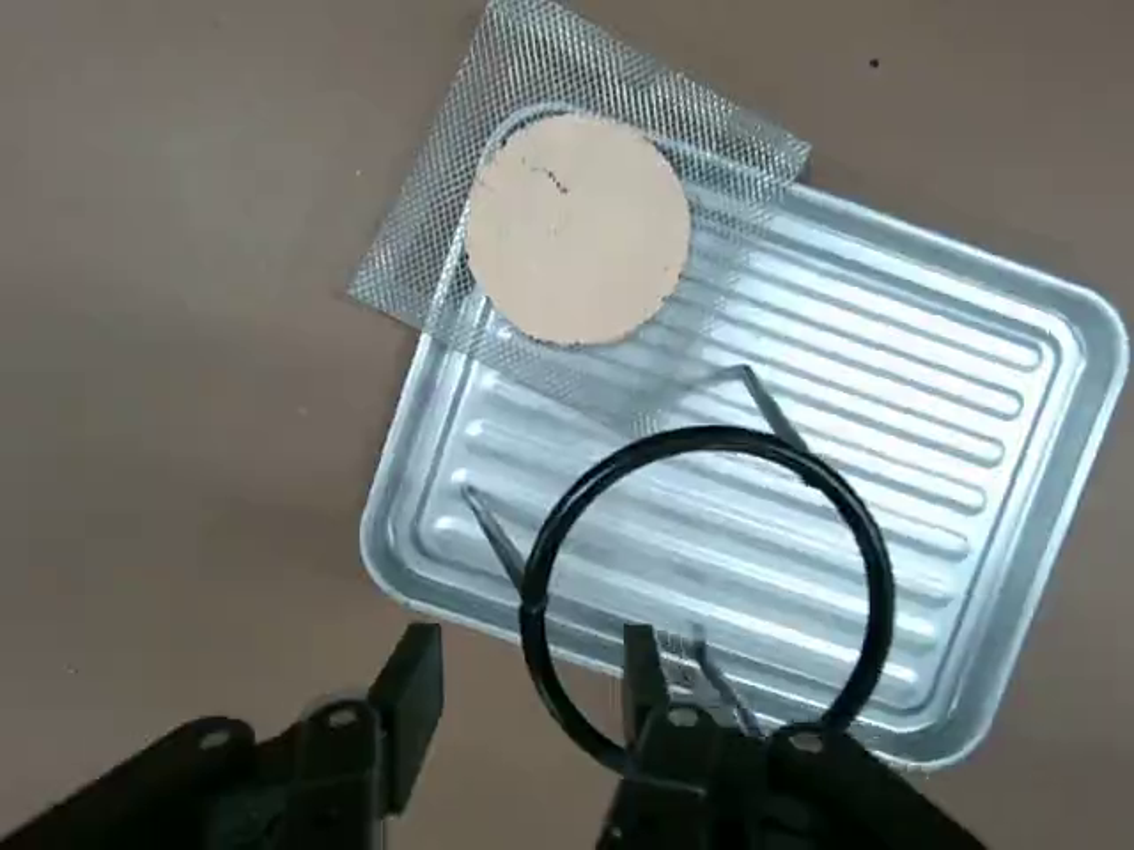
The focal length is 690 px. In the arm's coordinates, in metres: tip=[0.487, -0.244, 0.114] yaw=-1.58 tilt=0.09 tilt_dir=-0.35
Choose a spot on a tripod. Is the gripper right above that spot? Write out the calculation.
Tripod: at (700, 594)
Spot straight below the gripper: (538, 613)
Offset right in the picture ≈ 0.061 m
Offset up in the picture ≈ -0.018 m, after correcting for the viewing angle (in raw pixels, the point is above the landing spot)
Picture right, in the arm's axes = (cos(yaw), sin(yaw)) = (cos(-1.58), sin(-1.58)) = (-0.009, -1.000)
Picture up, in the arm's axes = (-sin(yaw), cos(yaw)) = (1.000, -0.009)
Move = offset right × picture right + offset up × picture up = 0.061 × (-0.009, -1.000) + (-0.018) × (1.000, -0.009) = (-0.019, -0.061) m
Target = tip + move = (0.487, -0.244) + (-0.019, -0.061) = (0.468, -0.305) m
Length of the move = √((-0.019)² + (-0.061)²) = 0.064 m
Lined up (within 0.02 m)? 0.064 ≥ 0.02, so no
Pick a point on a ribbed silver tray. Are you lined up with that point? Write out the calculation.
Ribbed silver tray: at (993, 408)
Spot straight below the gripper: (538, 613)
Offset right in the picture ≈ 0.178 m
Offset up in the picture ≈ 0.055 m
Picture right, in the arm's axes = (cos(yaw), sin(yaw)) = (cos(-1.58), sin(-1.58)) = (-0.009, -1.000)
Picture up, in the arm's axes = (-sin(yaw), cos(yaw)) = (1.000, -0.009)
Move = offset right × picture right + offset up × picture up = 0.178 × (-0.009, -1.000) + 0.055 × (1.000, -0.009) = (0.053, -0.178) m
Target = tip + move = (0.487, -0.244) + (0.053, -0.178) = (0.540, -0.422) m
Length of the move = √(0.053² + (-0.178)²) = 0.186 m
Lined up (within 0.02 m)? 0.186 ≥ 0.02, so no
